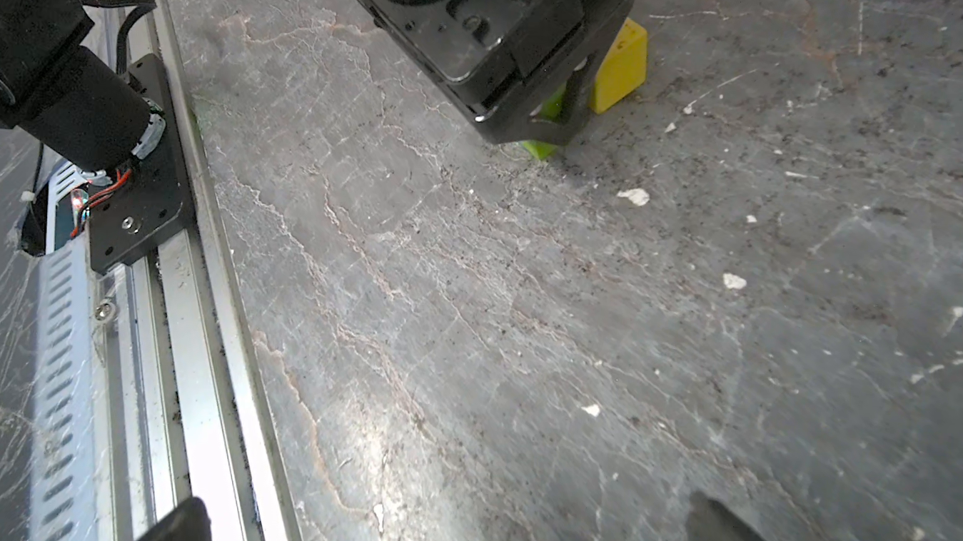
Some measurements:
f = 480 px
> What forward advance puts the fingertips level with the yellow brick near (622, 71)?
About 6.9 in
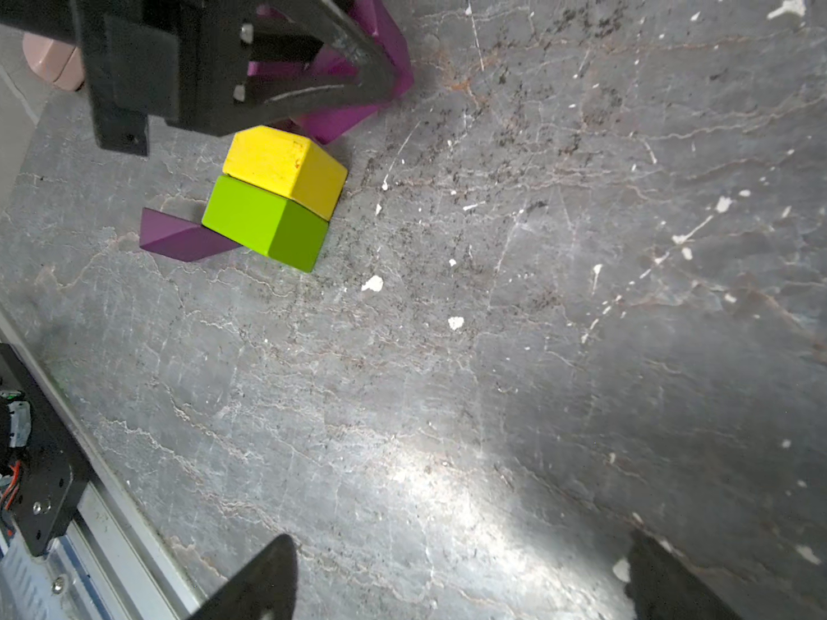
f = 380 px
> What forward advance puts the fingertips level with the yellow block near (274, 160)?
About 5.8 in
